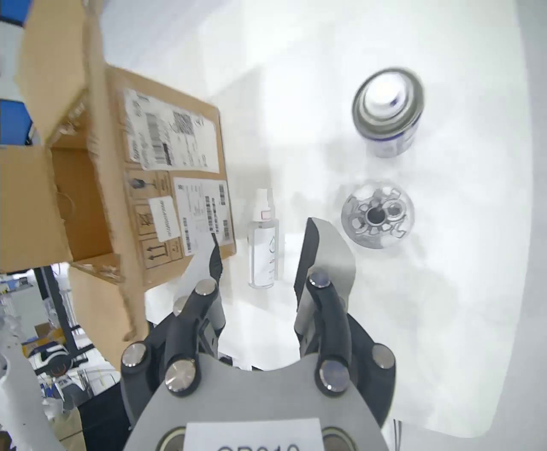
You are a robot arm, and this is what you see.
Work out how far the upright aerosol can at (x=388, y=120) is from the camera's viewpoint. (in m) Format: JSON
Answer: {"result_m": 0.126}
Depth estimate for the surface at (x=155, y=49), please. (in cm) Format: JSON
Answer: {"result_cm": 39.3}
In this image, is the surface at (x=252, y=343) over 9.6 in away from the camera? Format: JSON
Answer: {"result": true}
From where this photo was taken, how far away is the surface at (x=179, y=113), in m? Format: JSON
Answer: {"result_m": 0.271}
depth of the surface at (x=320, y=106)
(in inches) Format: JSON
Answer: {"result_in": 9.8}
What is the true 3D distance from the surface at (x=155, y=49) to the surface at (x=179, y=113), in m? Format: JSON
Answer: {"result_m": 0.256}
